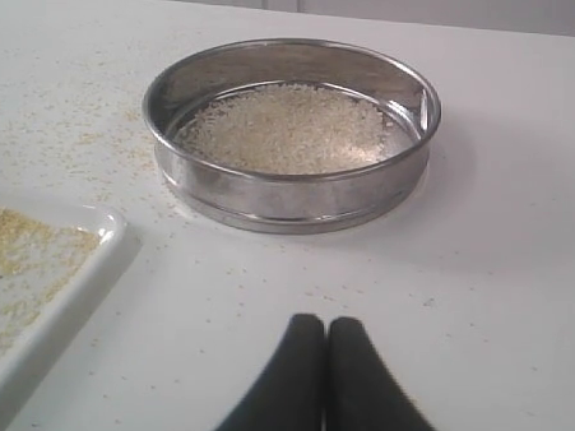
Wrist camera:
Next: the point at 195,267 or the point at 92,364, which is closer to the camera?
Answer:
The point at 92,364
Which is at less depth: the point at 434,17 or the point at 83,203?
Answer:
The point at 83,203
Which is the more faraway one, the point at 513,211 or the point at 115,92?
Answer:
The point at 115,92
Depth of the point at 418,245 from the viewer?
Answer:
38.7 centimeters
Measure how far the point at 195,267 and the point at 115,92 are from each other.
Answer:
25.1 centimeters
